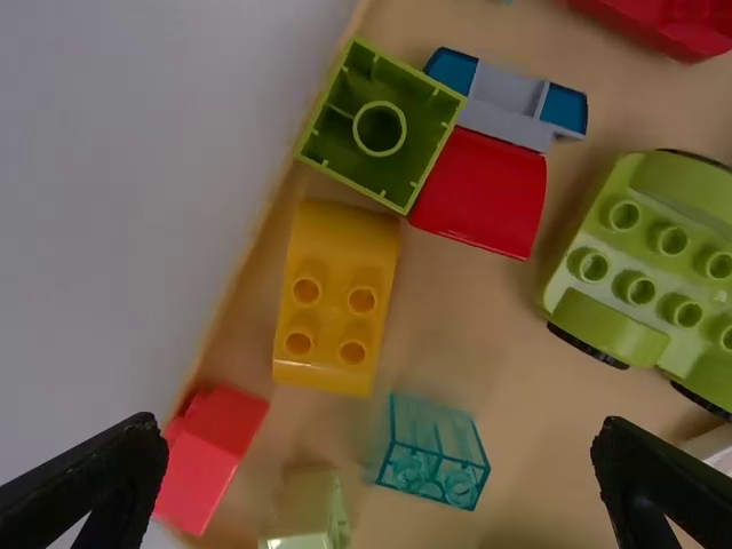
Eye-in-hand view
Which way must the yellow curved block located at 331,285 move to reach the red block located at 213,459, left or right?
left
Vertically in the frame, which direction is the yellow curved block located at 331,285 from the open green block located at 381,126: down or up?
down
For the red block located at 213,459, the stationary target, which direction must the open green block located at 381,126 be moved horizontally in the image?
left
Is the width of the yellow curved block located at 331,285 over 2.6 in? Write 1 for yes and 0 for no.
0
